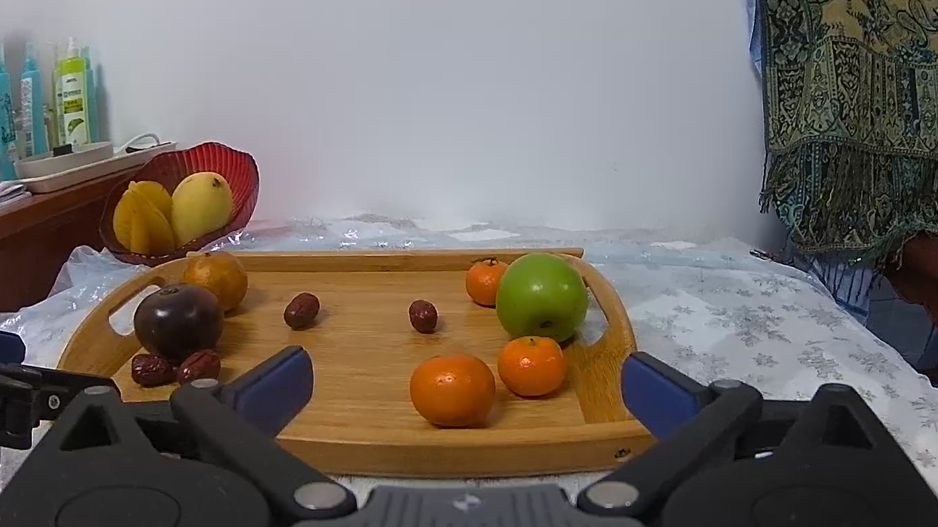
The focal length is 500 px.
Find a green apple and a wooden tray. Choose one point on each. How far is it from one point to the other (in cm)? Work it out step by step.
Green apple: pixel (539, 292), depth ≈ 29.0 cm
Wooden tray: pixel (353, 341), depth ≈ 32.2 cm
Gap across the image ≈ 12.4 cm
Depth gap = 32.2 - 29.0 = 3.2 cm
Straight-line distance = √(gap across the image² + depth gap²) = √(12.4² + 3.2²) = 12.8 cm
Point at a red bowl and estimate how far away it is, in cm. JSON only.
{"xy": [170, 168], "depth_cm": 60.4}
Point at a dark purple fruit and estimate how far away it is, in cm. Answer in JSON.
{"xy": [181, 319], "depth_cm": 26.9}
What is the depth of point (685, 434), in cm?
7.0
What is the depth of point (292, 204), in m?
0.752
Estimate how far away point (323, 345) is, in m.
0.315
